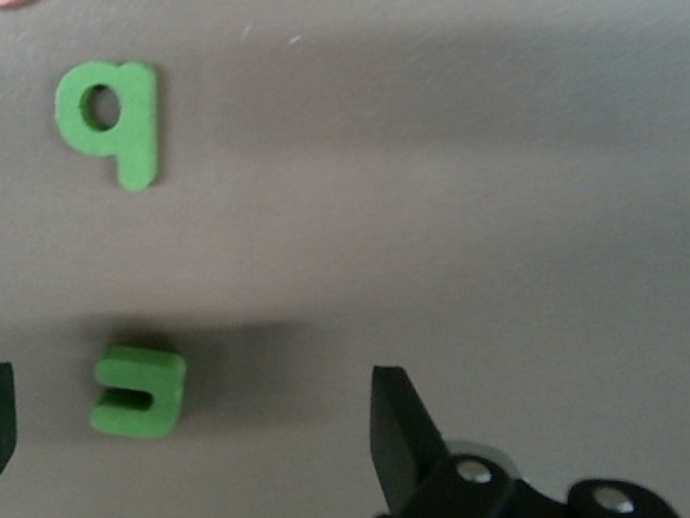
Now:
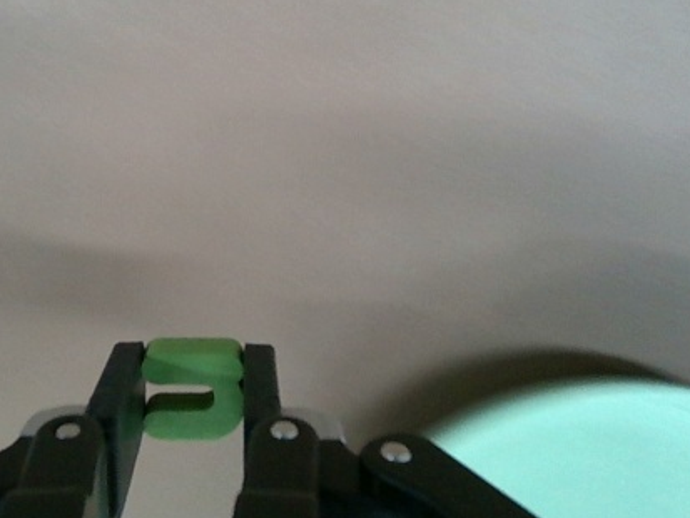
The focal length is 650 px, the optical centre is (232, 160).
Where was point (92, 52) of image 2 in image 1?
[473, 201]
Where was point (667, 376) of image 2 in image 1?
out of view
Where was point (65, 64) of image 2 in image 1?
[442, 221]
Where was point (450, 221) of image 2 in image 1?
out of view
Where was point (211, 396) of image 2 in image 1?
moved
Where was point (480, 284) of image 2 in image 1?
out of view
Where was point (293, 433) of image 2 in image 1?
on the gripper
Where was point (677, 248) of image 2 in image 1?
out of view
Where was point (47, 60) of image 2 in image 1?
[419, 222]
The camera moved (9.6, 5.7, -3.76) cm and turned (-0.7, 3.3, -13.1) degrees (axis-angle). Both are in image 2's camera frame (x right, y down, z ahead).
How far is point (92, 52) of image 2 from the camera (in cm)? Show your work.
In image 1: (473, 201)
Lens distortion: small
Corrected for the turn = (473, 201) rotated by (0.7, -3.3, 13.1) degrees = (417, 241)
Parallax in x = 417 - 92 = 325 px
Pixels from centre = 417 - 232 = 185 px
Depth = (focal length * move right - pixels from centre * move ahead) / parallax = (650 * 9.6 - 185 * (-3.76)) / 325 = (6240 - (-695.6)) / 325 = 6935.6 / 325 = 21.3 cm
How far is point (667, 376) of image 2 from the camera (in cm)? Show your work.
In image 1: out of view, so can't triangulate
Depth ≈ 23.1 cm
